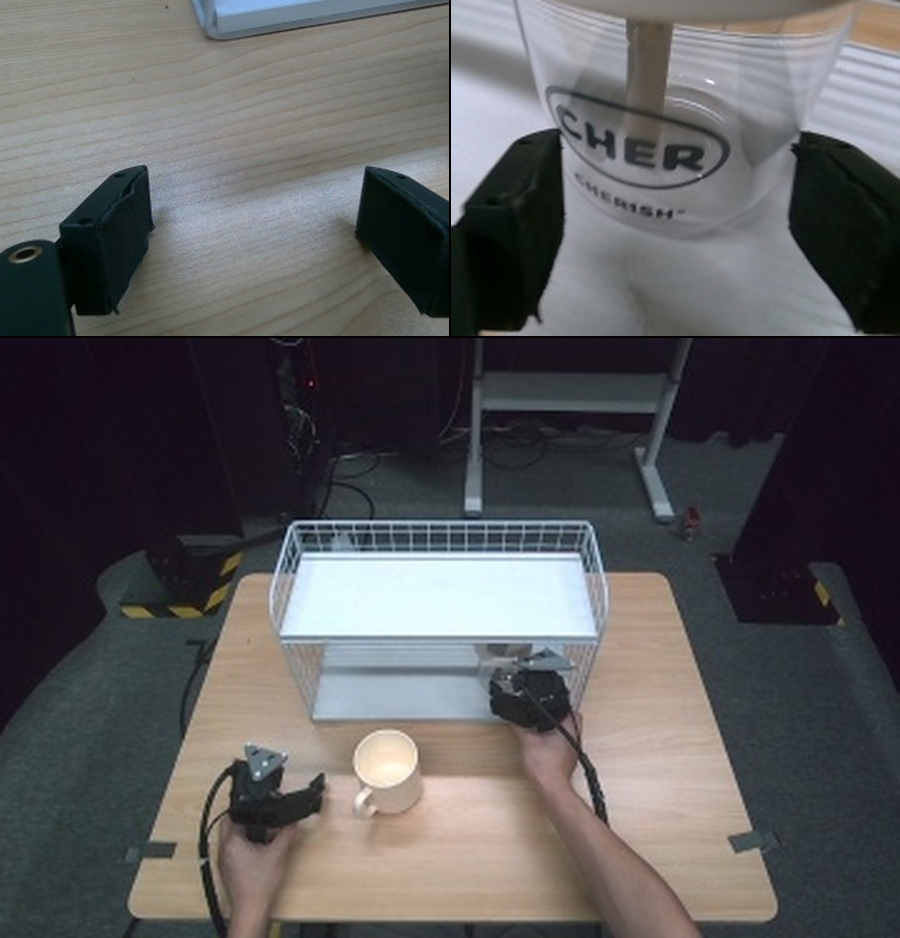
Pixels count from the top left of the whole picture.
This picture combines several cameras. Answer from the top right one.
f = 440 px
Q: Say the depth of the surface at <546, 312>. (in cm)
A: 11.8 cm
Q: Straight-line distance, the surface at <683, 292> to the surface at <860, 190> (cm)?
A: 6.1 cm
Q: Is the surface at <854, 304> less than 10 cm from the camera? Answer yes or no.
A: yes
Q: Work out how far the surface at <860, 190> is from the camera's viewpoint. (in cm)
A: 8.0 cm
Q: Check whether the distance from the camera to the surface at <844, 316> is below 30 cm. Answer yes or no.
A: yes
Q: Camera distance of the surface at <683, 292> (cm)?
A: 12.3 cm
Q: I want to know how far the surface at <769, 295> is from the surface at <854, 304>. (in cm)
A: 4.5 cm
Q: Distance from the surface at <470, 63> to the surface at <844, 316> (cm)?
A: 15.8 cm
